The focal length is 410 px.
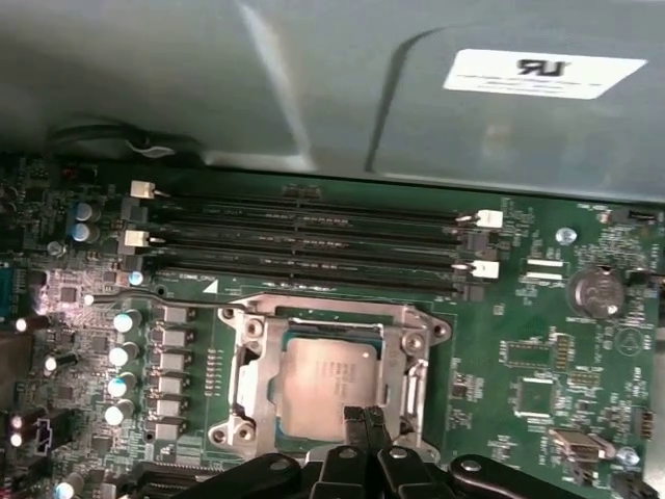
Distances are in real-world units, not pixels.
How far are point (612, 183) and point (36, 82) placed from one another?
0.637 feet

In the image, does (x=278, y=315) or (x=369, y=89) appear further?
(x=278, y=315)

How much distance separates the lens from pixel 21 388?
187mm

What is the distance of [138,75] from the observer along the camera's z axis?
103 mm

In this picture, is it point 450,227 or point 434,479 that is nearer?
point 434,479

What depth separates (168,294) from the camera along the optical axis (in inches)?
7.31

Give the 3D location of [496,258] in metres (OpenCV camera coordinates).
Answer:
(0.073, 0.001, 0.182)

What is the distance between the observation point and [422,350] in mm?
177

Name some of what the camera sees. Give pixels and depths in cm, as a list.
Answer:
- cpu cover (253,358): 18.3 cm

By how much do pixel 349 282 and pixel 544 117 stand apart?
0.105m

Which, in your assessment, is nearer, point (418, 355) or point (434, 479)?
point (434, 479)

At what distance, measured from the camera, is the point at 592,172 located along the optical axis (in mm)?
142

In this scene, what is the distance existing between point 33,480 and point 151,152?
0.153 m

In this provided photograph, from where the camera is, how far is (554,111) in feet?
0.298

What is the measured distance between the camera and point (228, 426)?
18.3 cm

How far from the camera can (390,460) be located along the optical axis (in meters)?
0.104

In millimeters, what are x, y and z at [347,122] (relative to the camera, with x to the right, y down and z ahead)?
(4, -36, 110)

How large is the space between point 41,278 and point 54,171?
5.7cm
